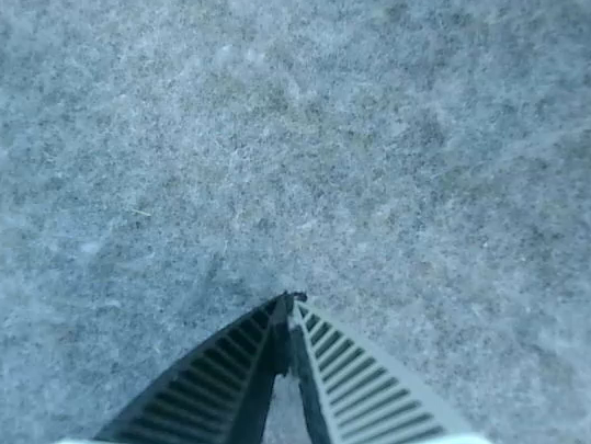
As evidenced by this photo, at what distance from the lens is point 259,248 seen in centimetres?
13.8

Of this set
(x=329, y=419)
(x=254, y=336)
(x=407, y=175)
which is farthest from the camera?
(x=407, y=175)

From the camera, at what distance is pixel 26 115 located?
0.151 meters

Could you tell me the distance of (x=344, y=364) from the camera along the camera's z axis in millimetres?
97

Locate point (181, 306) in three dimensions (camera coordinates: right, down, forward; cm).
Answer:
(-3.2, 2.4, 13.8)

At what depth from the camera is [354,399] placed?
0.286 ft

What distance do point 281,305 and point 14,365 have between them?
3.17 inches

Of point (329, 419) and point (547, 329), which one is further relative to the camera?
point (547, 329)

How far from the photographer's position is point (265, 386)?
0.113m

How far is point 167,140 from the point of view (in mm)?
145

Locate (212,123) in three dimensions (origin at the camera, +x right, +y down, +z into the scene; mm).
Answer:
(-24, -28, 144)

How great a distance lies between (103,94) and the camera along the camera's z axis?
149 millimetres

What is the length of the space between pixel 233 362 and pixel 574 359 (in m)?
0.087

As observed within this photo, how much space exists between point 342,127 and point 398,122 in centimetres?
1.5

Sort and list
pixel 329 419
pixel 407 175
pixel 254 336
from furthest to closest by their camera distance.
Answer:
pixel 407 175 > pixel 254 336 > pixel 329 419

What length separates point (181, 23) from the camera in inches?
5.87

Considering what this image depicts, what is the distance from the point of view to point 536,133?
0.437 ft

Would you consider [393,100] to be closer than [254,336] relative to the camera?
No

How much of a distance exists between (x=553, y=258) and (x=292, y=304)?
69mm

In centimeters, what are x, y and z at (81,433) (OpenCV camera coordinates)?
(-5.9, 5.9, 13.7)

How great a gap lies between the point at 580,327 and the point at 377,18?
0.100m

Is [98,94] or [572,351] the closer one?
[572,351]

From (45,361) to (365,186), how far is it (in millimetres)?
103
